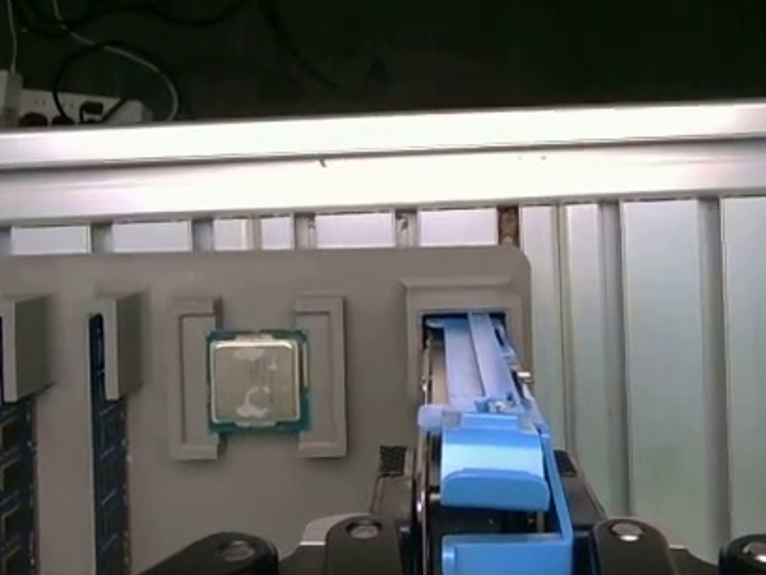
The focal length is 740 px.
the processor at (x=257, y=381) real width: 0.036 meters
the processor at (x=257, y=381) → the disk at (x=495, y=484) length: 0.168 meters
the processor at (x=257, y=381) compared to the disk at (x=495, y=484), nearer: the disk
